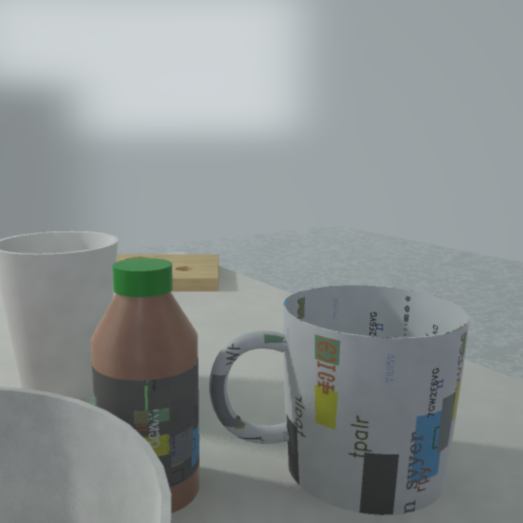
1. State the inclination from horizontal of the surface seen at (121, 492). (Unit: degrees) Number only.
73
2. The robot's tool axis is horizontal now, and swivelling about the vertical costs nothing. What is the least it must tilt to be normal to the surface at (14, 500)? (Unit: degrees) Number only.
28
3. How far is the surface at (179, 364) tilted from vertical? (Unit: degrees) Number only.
0
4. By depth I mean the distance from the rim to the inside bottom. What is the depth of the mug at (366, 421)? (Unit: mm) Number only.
87
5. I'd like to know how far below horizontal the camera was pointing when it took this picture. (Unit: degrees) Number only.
13
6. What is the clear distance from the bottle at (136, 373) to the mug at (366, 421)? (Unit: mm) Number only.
8
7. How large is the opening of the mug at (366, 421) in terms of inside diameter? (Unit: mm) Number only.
94
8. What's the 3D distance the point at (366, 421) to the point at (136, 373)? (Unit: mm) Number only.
114
